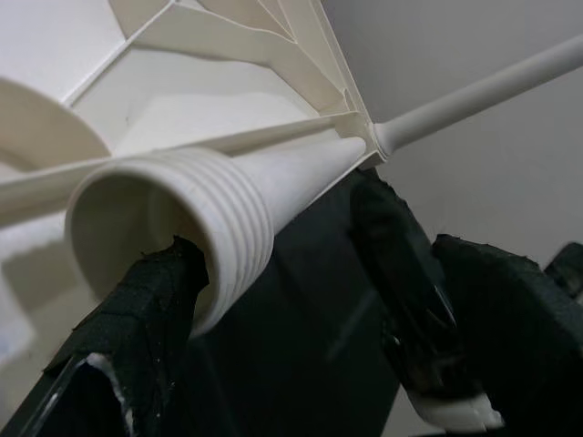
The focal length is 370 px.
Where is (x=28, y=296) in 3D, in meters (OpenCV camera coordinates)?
(-0.067, 0.020, 0.092)

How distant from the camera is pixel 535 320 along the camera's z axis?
6.7 centimetres

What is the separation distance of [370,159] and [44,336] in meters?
0.401

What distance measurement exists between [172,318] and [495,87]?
441 millimetres

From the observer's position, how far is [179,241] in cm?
8.3

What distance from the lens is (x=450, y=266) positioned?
9.7 cm

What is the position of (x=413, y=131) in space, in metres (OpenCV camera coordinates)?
(0.149, -0.109, 0.460)

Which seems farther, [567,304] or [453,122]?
[453,122]

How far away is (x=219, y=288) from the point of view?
83 mm

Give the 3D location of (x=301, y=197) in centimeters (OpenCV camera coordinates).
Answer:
(0.3, -0.8, 13.4)

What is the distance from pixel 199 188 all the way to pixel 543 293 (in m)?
0.070

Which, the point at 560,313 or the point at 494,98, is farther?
the point at 494,98

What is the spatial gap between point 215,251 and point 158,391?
0.029m

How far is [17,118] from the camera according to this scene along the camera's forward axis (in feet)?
0.302

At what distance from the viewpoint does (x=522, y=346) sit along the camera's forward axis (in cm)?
6.9

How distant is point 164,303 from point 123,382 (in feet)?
0.049

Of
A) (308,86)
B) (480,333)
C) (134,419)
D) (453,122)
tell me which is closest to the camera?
(134,419)

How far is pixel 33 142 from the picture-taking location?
9.7cm

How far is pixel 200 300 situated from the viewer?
87 mm

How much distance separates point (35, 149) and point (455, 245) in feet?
0.376

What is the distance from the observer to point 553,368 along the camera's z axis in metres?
0.062

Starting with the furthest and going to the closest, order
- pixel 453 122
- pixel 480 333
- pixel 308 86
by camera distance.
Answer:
pixel 453 122 → pixel 308 86 → pixel 480 333

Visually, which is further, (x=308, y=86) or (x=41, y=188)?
(x=308, y=86)
